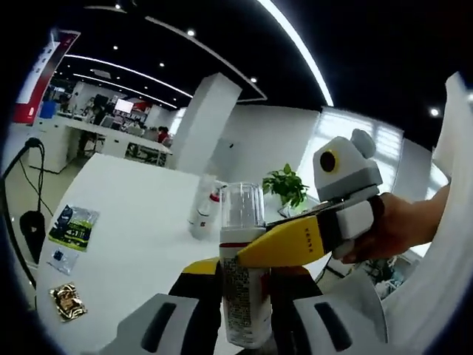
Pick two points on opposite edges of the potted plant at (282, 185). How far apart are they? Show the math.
Actual span ≈ 39.3 cm
Opposite edges: (270, 171), (298, 204)
Span in the image = √((298 − 270)² + (204 − 171)²) = 43 px
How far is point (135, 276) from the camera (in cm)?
20.2
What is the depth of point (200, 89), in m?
2.702
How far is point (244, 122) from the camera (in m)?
3.569
